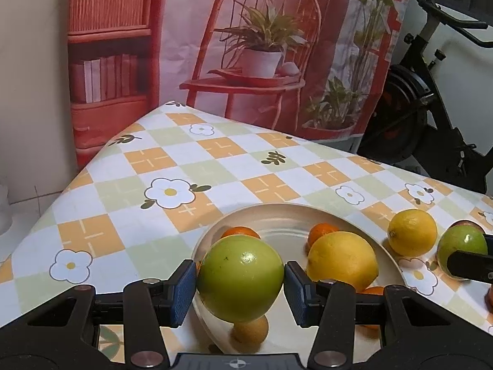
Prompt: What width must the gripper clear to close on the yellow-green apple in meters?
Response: 0.038 m

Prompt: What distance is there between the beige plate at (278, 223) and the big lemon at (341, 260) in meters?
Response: 0.093 m

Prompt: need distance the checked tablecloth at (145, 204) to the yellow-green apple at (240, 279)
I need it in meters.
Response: 0.209 m

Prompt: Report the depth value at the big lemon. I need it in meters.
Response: 0.225 m

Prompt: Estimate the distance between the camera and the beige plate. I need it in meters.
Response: 0.307 m

